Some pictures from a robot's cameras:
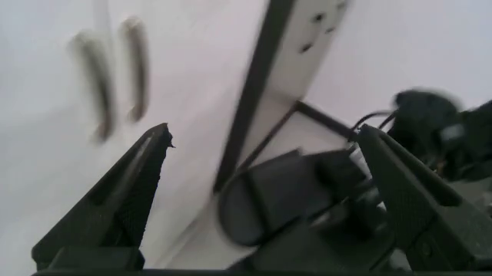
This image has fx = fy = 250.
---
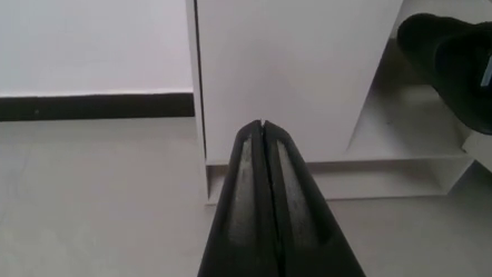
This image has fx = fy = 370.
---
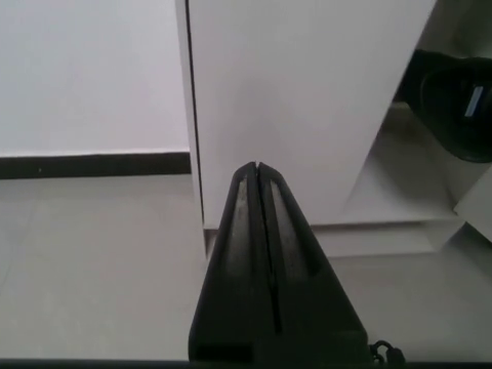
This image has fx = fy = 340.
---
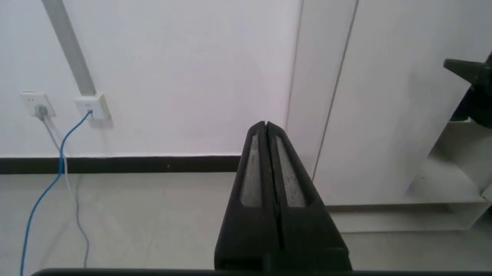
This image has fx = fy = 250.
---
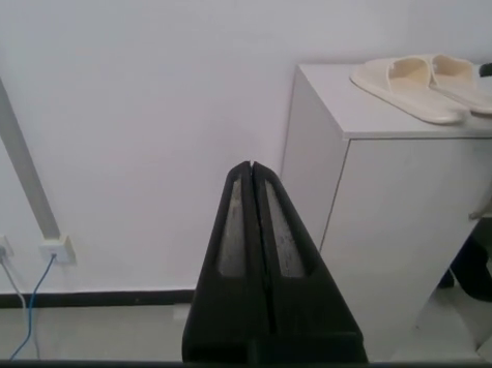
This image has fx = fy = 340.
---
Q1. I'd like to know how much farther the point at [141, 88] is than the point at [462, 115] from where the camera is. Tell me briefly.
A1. That's about 15.0cm.

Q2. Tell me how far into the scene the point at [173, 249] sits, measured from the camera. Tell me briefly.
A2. Around 75.2cm.

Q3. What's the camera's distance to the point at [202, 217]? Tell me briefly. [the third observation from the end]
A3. About 46.6cm from the camera.

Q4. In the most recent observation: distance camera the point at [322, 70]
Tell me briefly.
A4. It's 52.2cm away.

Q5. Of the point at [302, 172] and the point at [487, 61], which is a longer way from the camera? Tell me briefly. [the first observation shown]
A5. The point at [487, 61] is farther.

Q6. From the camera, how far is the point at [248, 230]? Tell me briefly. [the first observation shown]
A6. Roughly 29.8cm from the viewpoint.

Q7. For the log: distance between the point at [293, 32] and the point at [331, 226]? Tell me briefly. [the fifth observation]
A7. Estimated: 30.3cm.

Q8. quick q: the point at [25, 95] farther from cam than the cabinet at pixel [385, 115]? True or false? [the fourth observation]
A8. True.

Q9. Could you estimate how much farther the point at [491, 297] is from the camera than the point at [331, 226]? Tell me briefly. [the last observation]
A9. My estimate is 19.9cm.

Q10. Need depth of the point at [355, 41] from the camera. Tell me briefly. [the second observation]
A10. That's 40.1cm.

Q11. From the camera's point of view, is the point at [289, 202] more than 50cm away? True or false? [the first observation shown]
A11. False.

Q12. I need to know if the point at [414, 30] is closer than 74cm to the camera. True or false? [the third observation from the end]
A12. True.

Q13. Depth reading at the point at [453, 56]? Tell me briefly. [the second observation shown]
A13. 36.0cm, roughly.

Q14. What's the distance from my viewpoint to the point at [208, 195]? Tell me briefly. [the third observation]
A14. Roughly 43.0cm from the viewpoint.

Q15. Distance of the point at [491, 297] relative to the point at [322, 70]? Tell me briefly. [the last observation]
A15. Just about 51.7cm.

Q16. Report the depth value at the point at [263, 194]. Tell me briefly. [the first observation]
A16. 30.5cm or so.

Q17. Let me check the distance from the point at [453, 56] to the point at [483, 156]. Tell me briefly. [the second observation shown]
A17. Looks like 26.7cm.

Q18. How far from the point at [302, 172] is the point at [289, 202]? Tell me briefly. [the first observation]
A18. Best guess: 4.3cm.

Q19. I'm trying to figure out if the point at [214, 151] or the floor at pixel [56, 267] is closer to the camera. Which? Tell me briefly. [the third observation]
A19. The point at [214, 151] is closer to the camera.

